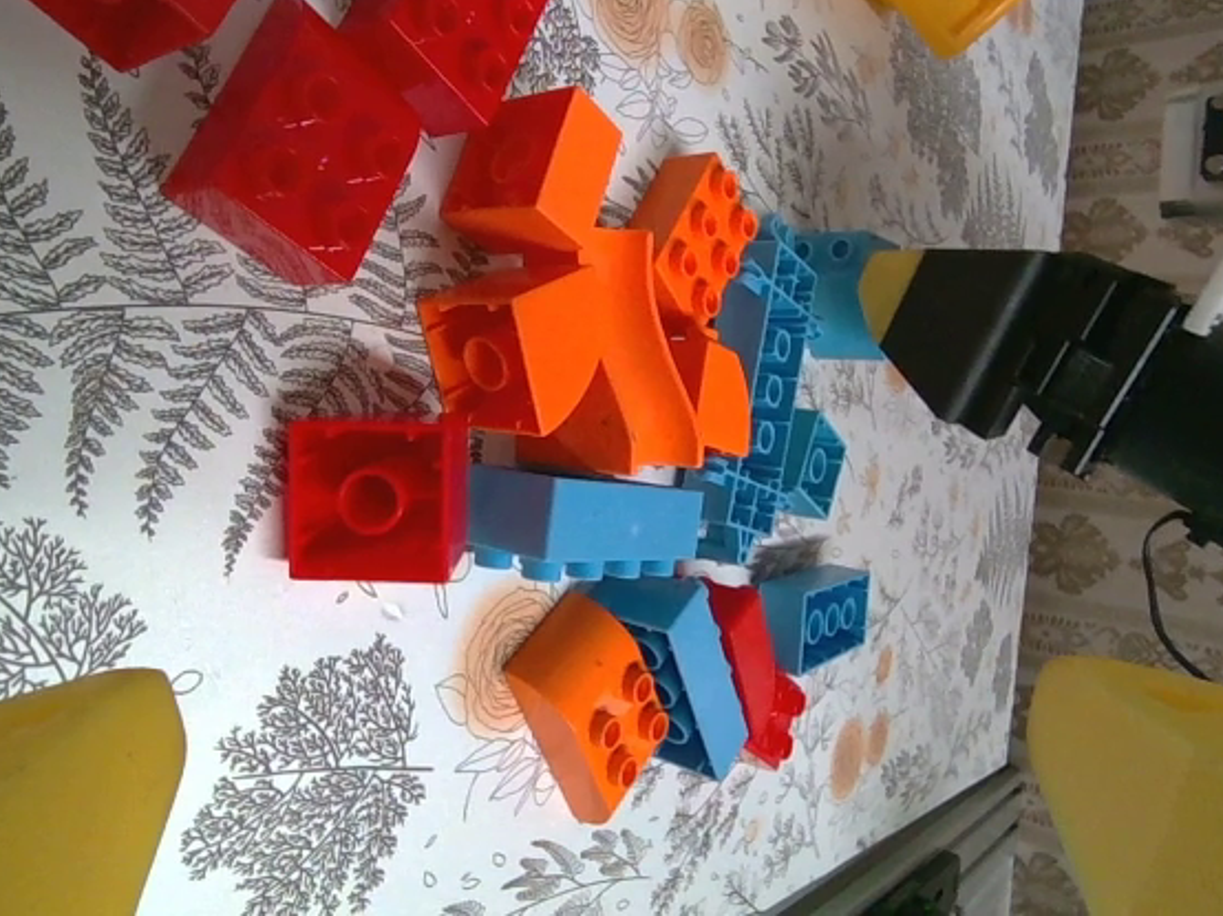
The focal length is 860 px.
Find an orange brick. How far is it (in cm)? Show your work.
Location: (583, 685)
Edge pixels: (547, 616), (631, 784)
Span in pixels = √((631 − 547)² + (784 − 616)²) = 188 px
True span ≈ 5.2 cm
Distance from the camera = focal length × true span / span in pixels = 860 × 5.2 / 188 = 23.8 cm
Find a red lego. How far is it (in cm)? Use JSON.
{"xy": [451, 5], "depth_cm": 17.3}
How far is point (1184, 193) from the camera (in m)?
0.260
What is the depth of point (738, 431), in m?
0.252
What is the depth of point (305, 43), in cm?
15.4
